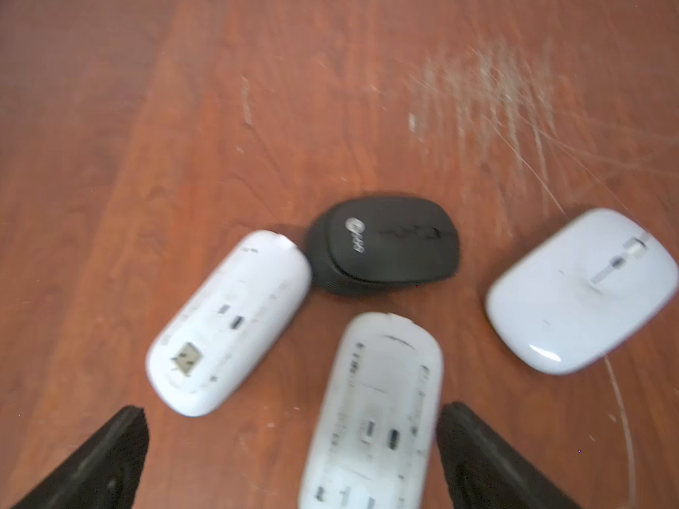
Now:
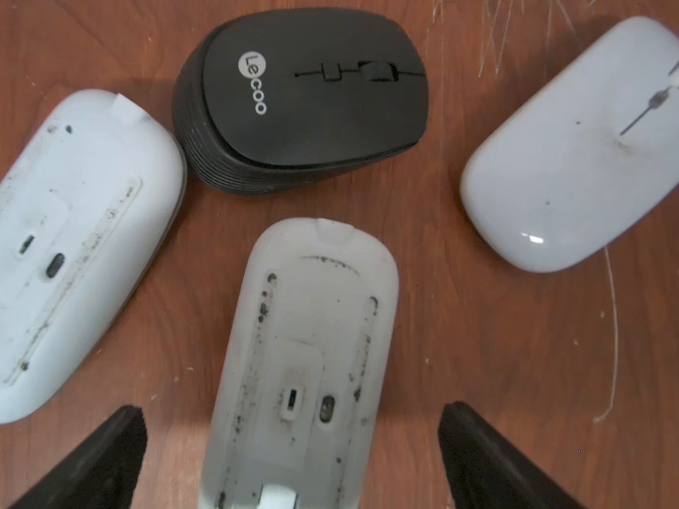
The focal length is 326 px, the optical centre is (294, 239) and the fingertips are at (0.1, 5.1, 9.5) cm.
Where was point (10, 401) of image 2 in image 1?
[201, 400]
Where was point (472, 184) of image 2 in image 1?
[493, 305]
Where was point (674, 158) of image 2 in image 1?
[637, 301]
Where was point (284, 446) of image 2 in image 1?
[364, 460]
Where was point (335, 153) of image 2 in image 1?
[400, 276]
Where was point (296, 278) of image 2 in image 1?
[375, 348]
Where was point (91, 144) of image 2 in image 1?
[264, 259]
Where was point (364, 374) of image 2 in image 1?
[419, 418]
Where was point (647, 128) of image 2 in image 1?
[612, 280]
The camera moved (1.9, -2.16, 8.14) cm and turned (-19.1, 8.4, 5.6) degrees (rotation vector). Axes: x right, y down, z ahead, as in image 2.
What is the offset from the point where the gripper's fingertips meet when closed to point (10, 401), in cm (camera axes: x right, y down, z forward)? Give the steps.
Same point in image 1: (201, 400)
Lens distortion: small
Corrected for the turn = (201, 400) rotated by (19.1, -8.4, -5.6) degrees = (170, 294)
Disparity in x = 170 - 10 = 160 px
Pixels from centre = 170 - 294 = -124 px
Depth = (focal length · move right - pixels from centre · move ahead) / disparity = (326 · 1.9 - (-124) · 8.14) / 160 = (619.4 - (-1009.36)) / 160 = 1628.76 / 160 = 10.2 cm
Right of the camera ≈ -8.9 cm
Down from the camera ≈ 4.8 cm
Offset = (right, down, depth) - fingertips = (-8.9, 4.8, 10.2) - (0.1, 5.1, 9.5) = (-9.0, -0.3, 0.7) cm
Between the fingers? no
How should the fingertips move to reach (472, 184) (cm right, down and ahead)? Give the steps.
Same point in image 1: (493, 305)
Lens distortion: small
Corrected for the turn = (493, 305) rotated by (19.1, -8.4, -5.6) degrees = (432, 178)
Disparity in x = 432 - 472 = -40 px
Pixels from centre = 432 - 294 = 138 px
Depth = (focal length · move right - pixels from centre · move ahead) / disparity = (326 · 1.9 - 138 · 8.14) / (-40) = (619.4 - 1123.32) / (-40) = -503.92 / (-40) = 12.6 cm
Right of the camera = (x - centre x) · depth / focal length = (472 - 294) · 12.6 / 326 = 6.9 cm
Down from the camera = (y - centre y) · depth / focal length = (184 - 239) · 12.6 / 326 = -2.1 cm
Offset = (right, down, depth) - fingertips = (6.9, -2.1, 12.6) - (0.1, 5.1, 9.5) = (6.8, -7.2, 3.1) cm
Between the fingers? no
